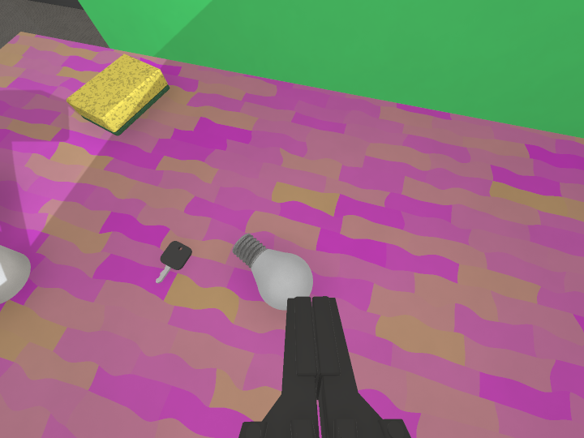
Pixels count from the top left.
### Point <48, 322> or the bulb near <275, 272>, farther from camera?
Point <48, 322>

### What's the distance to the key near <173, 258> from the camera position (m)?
Approx. 0.258m

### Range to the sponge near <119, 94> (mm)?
Approx. 317mm

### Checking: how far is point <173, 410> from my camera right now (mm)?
Approx. 210mm

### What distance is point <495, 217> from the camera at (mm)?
Approx. 278mm

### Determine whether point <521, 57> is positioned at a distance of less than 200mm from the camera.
Nope

